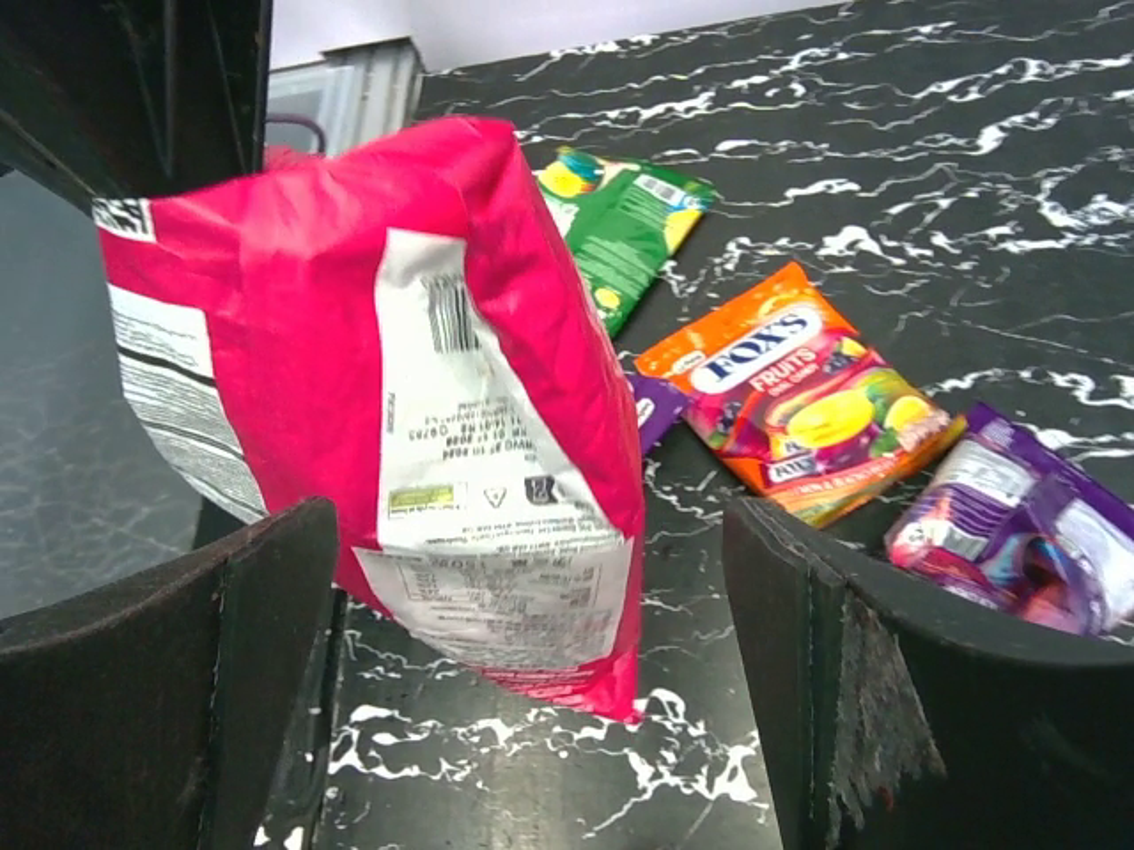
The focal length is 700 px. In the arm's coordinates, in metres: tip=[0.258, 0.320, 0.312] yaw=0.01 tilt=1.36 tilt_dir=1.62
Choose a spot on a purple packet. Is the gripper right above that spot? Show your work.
Purple packet: at (660, 399)
Going straight down, the gripper lands at: (569, 573)
Offset right in the image ≈ 0.028 m
Offset up in the image ≈ 0.170 m
Image right, in the arm's axes = (cos(yaw), sin(yaw)) = (cos(0.01), sin(0.01)) = (1.000, 0.010)
Image up, in the arm's axes = (-sin(yaw), cos(yaw)) = (-0.010, 1.000)
Move = offset right × image right + offset up × image up = 0.028 × (1.000, 0.010) + 0.170 × (-0.010, 1.000) = (0.026, 0.170) m
New position = tip + move = (0.258, 0.320) + (0.026, 0.170) = (0.284, 0.490) m
Length of the move = √(0.026² + 0.170²) = 0.172 m
Lined up (within 0.02 m)? 0.172 ≥ 0.02, so no
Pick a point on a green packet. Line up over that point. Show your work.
Green packet: at (624, 213)
Going straight down, the gripper lands at: (569, 573)
Offset right in the image ≈ 0.014 m
Offset up in the image ≈ 0.330 m
Image right, in the arm's axes = (cos(yaw), sin(yaw)) = (cos(0.01), sin(0.01)) = (1.000, 0.010)
Image up, in the arm's axes = (-sin(yaw), cos(yaw)) = (-0.010, 1.000)
Move = offset right × image right + offset up × image up = 0.014 × (1.000, 0.010) + 0.330 × (-0.010, 1.000) = (0.011, 0.330) m
New position = tip + move = (0.258, 0.320) + (0.011, 0.330) = (0.269, 0.650) m
Length of the move = √(0.011² + 0.330²) = 0.330 m
Lined up to begin with (within 0.02 m)? 0.330 ≥ 0.02, so no
